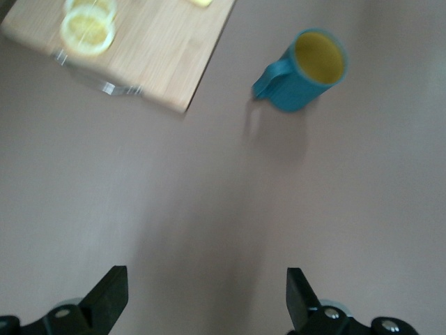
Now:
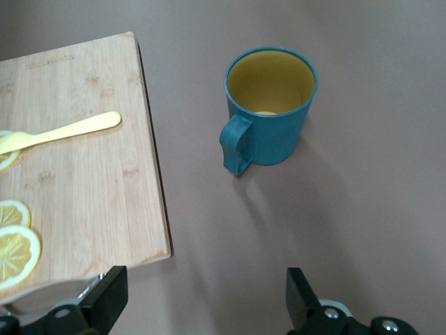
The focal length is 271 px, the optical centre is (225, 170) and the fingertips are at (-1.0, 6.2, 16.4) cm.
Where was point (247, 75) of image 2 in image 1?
[310, 44]
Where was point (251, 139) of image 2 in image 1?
[280, 82]
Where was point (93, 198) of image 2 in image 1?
[161, 40]
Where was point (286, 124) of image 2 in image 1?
[307, 88]
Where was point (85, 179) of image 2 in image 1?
[163, 23]
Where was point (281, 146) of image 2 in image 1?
[292, 101]
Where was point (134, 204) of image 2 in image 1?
[184, 65]
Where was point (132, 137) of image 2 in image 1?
[209, 21]
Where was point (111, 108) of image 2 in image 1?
out of view
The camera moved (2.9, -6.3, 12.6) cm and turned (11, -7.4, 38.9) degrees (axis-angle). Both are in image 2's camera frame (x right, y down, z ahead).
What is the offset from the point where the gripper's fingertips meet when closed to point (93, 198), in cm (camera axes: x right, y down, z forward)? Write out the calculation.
In image 1: (161, 40)
Lens distortion: small
With the camera's turn undone = (161, 40) rotated by (-11, 7.4, -38.9) degrees = (152, 150)
Shift in x = 152 - 93 = 59 px
Pixels from centre = 152 - 225 = -73 px
Depth = (focal length * move right - pixels from centre * move ahead) / shift = (271 * 2.9 - (-73) * 12.6) / 59 = (785.9 - (-919.8)) / 59 = 1705.7 / 59 = 28.9 cm
Right of the camera = (x - centre x) * depth / focal length = (93 - 225) * 28.9 / 271 = -14.1 cm
Down from the camera = (y - centre y) * depth / focal length = (198 - 170) * 28.9 / 271 = 3.0 cm
Offset = (right, down, depth) - fingertips = (-14.1, 3.0, 28.9) - (-1.0, 6.2, 16.4) = (-13.1, -3.2, 12.5) cm
Is that point where the fingertips would close? no
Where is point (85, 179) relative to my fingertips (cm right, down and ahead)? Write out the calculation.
In image 1: (163, 23)
Lens distortion: small
With the camera's turn undone = (163, 23) rotated by (-11, 7.4, -38.9) degrees = (145, 137)
Shift in x = 145 - 85 = 60 px
Pixels from centre = 145 - 225 = -80 px
Depth = (focal length * move right - pixels from centre * move ahead) / shift = (271 * 2.9 - (-80) * 12.6) / 60 = (785.9 - (-1008)) / 60 = 1793.9 / 60 = 29.9 cm
Right of the camera = (x - centre x) * depth / focal length = (85 - 225) * 29.9 / 271 = -15.4 cm
Down from the camera = (y - centre y) * depth / focal length = (179 - 170) * 29.9 / 271 = 1.0 cm
Offset = (right, down, depth) - fingertips = (-15.4, 1.0, 29.9) - (-1.0, 6.2, 16.4) = (-14.4, -5.2, 13.5) cm
Is that point where the fingertips would close? no
